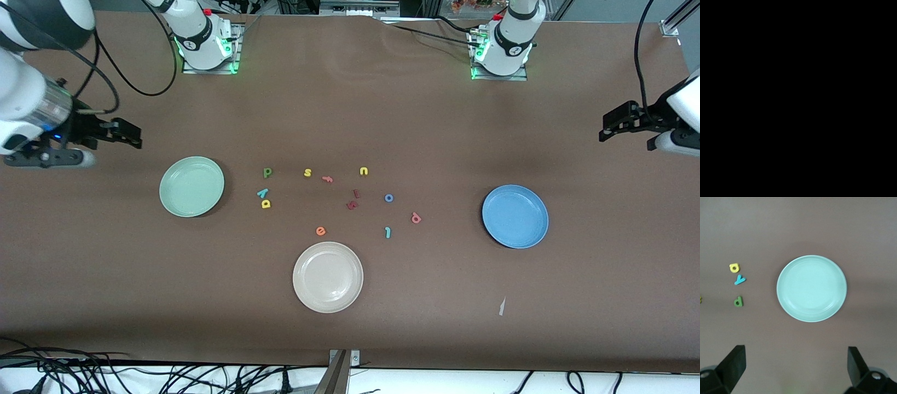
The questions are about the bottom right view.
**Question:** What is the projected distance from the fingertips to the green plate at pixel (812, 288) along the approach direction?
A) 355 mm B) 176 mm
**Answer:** A)

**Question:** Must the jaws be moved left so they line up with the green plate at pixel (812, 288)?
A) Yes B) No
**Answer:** B)

